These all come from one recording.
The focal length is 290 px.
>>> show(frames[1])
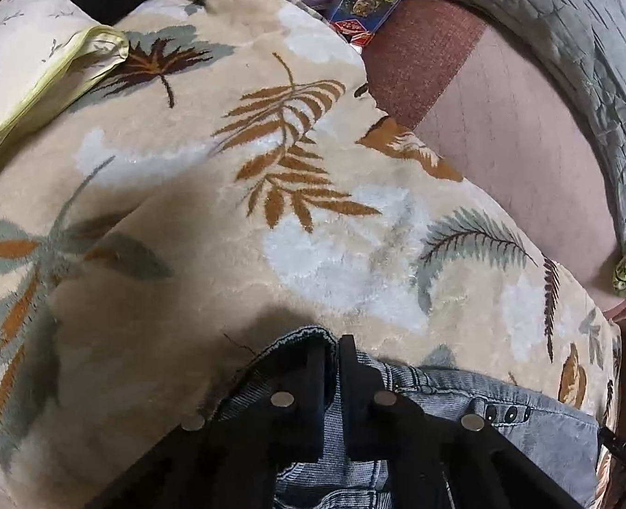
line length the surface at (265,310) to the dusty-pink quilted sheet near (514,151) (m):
0.332
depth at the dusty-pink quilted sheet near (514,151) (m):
0.264
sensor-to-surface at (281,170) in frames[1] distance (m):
0.176
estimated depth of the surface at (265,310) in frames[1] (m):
0.136
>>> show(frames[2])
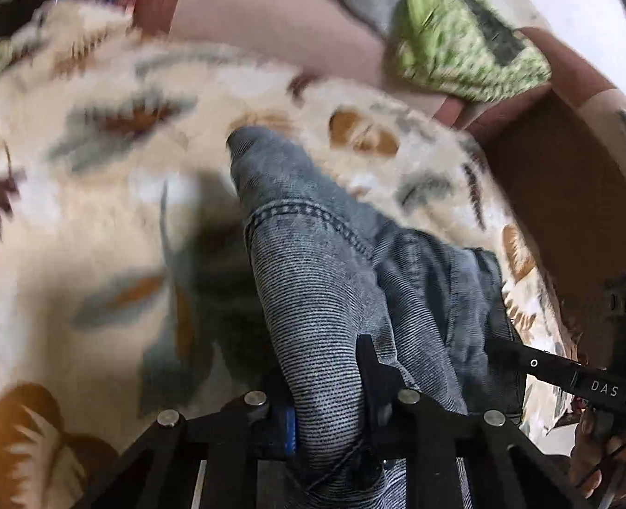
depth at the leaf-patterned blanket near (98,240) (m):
0.153
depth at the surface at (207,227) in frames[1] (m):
0.127
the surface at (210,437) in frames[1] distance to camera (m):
0.060
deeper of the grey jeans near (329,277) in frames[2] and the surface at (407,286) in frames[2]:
surface at (407,286) in frames[2]
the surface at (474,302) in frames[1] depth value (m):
0.197
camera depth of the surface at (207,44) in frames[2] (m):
0.365
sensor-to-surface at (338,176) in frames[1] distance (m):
0.195
